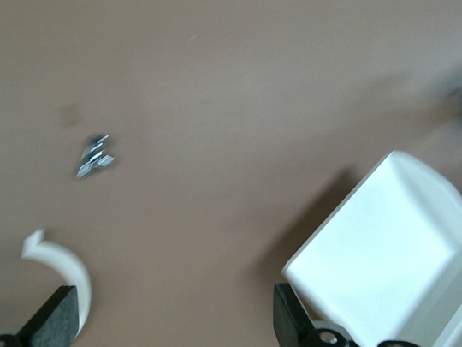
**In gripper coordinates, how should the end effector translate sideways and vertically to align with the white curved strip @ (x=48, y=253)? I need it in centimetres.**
Left by 19.4cm, down by 7.9cm

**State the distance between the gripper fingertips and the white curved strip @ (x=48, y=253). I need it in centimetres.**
About 34.6cm

